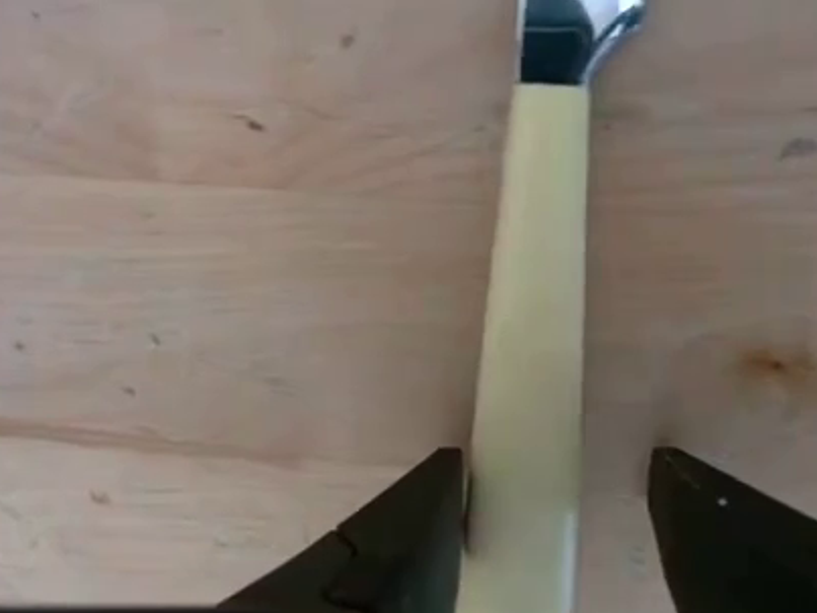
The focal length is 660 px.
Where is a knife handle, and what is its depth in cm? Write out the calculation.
Location: (526, 435)
Edges: (476, 400), (581, 408)
Apparent span = √((581 - 476)² + (408 - 400)²) = 105 px
Physical span ≈ 1.5 cm
Distance from the camera = focal length · physical span / apparent span = 660 · 1.5 / 105 = 9.4 cm
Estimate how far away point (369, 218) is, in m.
0.098
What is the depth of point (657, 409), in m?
0.101
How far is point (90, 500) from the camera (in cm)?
12.4
